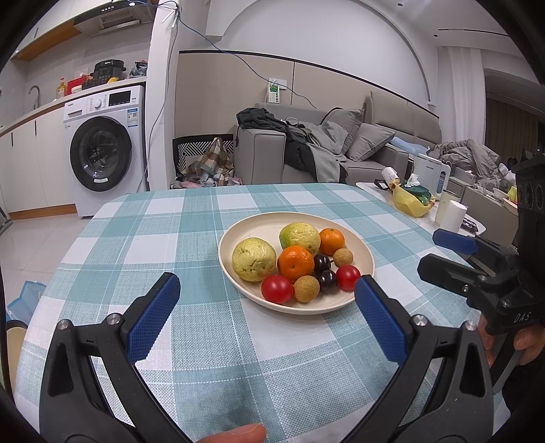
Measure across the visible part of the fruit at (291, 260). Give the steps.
Physical size ≈ 4.1 cm
Edge pixels: (280, 253), (311, 273)
Apparent size = √((311 − 280)² + (273 − 253)²) = 37 px
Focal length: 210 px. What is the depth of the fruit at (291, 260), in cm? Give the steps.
Distance from the camera = focal length × physical size ÷ apparent size = 210 × 4.1 ÷ 37 = 23.3 cm
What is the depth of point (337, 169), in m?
1.22
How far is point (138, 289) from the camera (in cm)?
19.7
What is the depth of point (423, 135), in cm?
214.3
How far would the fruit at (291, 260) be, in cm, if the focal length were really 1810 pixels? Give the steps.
Distance from the camera = focal length × physical size ÷ apparent size = 1810 × 4.1 ÷ 37 = 200.6 cm
